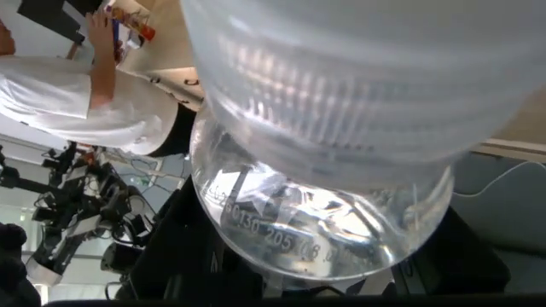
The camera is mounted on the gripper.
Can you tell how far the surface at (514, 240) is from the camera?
The scene depth at the surface at (514, 240) is 0.963 m.
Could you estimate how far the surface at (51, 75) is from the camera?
The surface at (51, 75) is at a depth of 1.074 m.
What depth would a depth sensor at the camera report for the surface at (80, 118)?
The range from the camera to the surface at (80, 118) is 1.160 m.
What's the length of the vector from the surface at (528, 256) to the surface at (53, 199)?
The estimated distance from the surface at (53, 199) to the surface at (528, 256) is 1.870 m.
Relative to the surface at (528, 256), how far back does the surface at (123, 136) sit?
The camera's distance to the surface at (123, 136) is greater than its distance to the surface at (528, 256) by 0.341 m.
